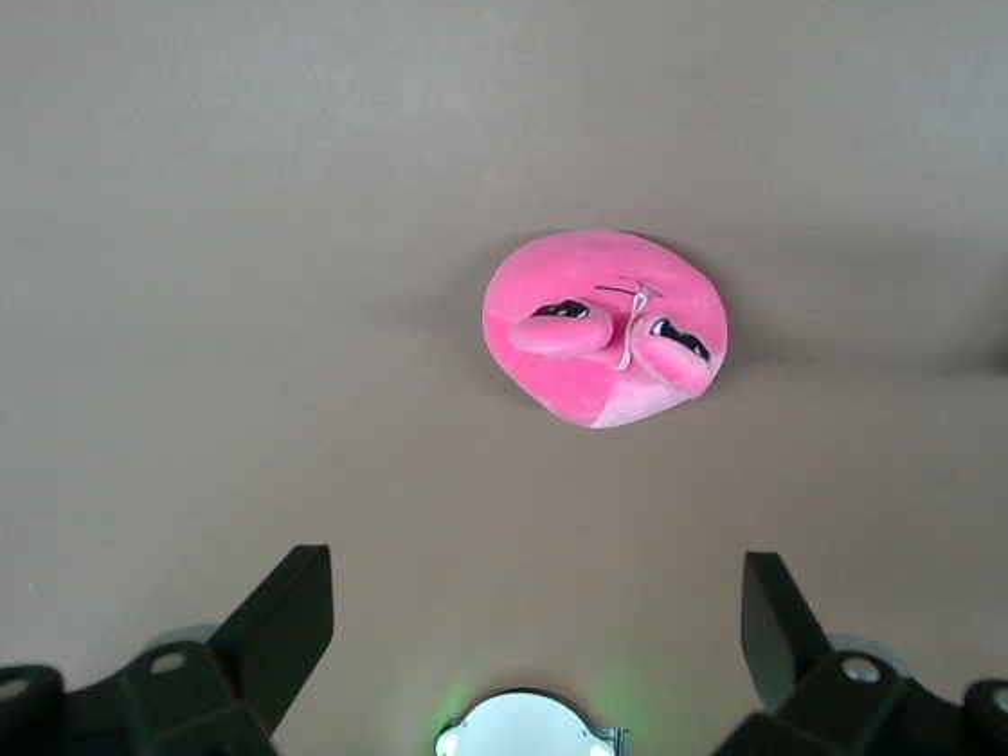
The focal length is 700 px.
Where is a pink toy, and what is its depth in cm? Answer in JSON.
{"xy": [605, 324], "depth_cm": 42.5}
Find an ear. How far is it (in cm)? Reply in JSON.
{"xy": [569, 328], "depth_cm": 41.5}
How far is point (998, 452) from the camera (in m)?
0.59
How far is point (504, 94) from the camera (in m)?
0.55
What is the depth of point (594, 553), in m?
0.64
